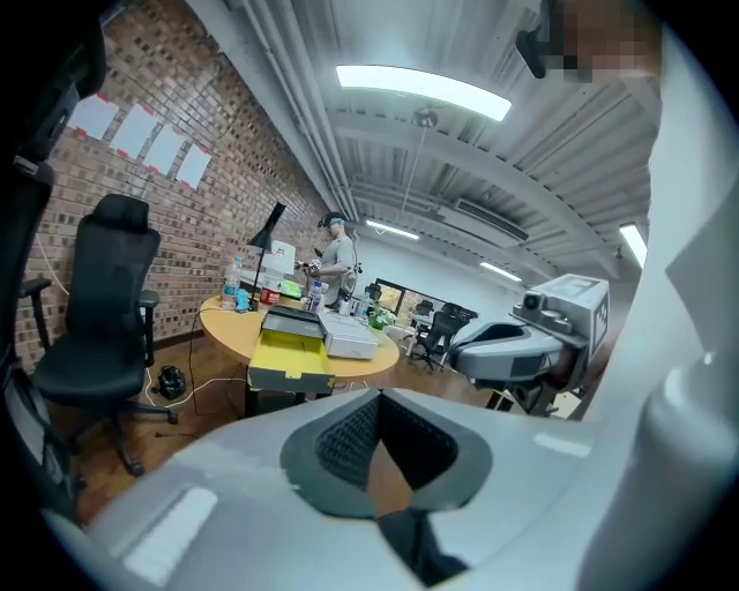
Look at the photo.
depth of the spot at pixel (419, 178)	2.2 m
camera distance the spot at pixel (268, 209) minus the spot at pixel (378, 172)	-0.6 m
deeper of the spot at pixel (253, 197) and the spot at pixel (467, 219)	The spot at pixel (467, 219)
